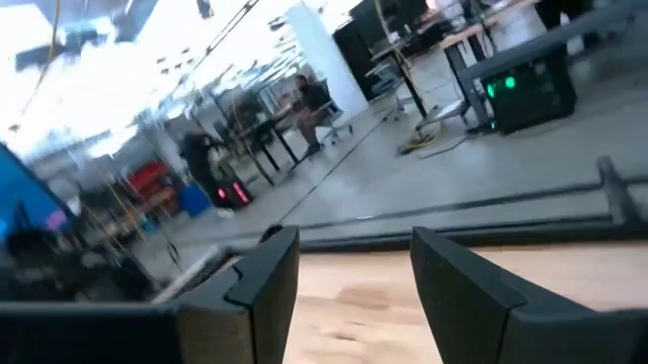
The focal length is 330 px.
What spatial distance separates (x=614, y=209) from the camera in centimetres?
29.3

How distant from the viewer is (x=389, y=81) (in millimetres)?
5125

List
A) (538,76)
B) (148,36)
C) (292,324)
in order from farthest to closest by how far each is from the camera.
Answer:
(148,36), (538,76), (292,324)

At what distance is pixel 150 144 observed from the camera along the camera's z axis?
504.4cm

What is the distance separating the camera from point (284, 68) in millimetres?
5323

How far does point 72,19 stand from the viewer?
3.51 metres

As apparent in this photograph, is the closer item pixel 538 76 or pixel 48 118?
pixel 538 76

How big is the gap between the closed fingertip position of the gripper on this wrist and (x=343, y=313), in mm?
338

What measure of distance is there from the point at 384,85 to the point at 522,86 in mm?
2921

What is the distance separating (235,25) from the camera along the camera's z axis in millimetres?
4950

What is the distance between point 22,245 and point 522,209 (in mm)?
2046

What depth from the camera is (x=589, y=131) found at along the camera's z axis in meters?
2.08

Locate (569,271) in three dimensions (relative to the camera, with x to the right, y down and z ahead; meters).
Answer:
(0.223, 0.081, 0.296)

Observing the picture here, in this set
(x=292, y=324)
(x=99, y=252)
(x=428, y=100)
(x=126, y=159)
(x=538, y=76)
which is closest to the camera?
(x=292, y=324)

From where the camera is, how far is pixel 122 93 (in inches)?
184.24

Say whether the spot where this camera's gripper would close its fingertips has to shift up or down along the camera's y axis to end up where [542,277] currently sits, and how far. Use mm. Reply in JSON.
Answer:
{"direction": "down", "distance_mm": 70}

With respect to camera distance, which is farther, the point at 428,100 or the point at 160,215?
the point at 160,215

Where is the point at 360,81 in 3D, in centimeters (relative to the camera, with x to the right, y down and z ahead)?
(66.0, -181.5, 587.3)

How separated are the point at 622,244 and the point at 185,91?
17.902 ft

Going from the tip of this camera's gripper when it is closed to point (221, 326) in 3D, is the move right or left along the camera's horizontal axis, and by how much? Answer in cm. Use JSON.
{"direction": "left", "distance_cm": 2.6}

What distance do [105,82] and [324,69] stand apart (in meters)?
3.19

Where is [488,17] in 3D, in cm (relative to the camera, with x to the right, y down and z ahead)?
(127.4, -128.0, 252.4)

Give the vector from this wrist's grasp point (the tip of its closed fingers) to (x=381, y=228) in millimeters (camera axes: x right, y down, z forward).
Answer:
(417, 320, 2354)

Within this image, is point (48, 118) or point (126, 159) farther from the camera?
point (126, 159)

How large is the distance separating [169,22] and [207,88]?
100.5 cm

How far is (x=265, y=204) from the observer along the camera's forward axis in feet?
15.62

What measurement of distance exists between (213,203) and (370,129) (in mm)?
2843
